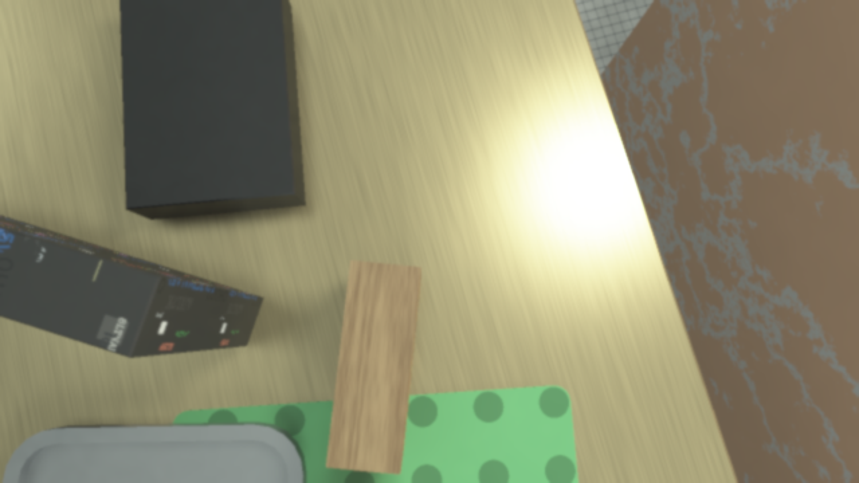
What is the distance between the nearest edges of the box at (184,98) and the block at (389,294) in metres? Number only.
0.050
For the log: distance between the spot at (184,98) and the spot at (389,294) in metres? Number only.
0.157
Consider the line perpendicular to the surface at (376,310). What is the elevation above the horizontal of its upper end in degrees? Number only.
90
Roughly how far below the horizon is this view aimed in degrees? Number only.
82
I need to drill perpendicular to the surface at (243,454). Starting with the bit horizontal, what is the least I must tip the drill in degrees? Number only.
90
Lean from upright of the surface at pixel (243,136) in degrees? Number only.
90
